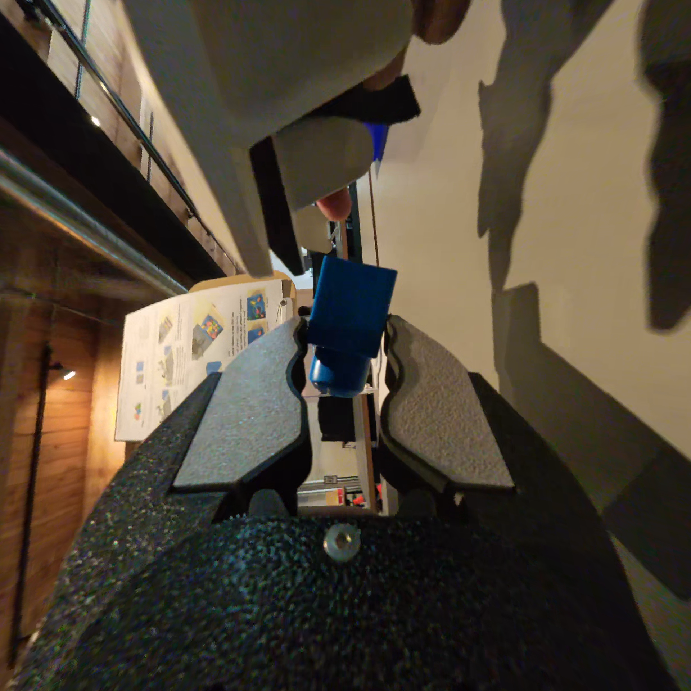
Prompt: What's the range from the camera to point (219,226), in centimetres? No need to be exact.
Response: About 7 cm

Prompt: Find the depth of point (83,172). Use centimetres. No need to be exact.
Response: About 234 cm

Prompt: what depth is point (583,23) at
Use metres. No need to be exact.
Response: About 0.09 m

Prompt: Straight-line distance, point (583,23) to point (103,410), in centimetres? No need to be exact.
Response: About 411 cm

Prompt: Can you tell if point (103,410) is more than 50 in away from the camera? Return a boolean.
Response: True

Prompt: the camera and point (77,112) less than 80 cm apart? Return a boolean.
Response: False

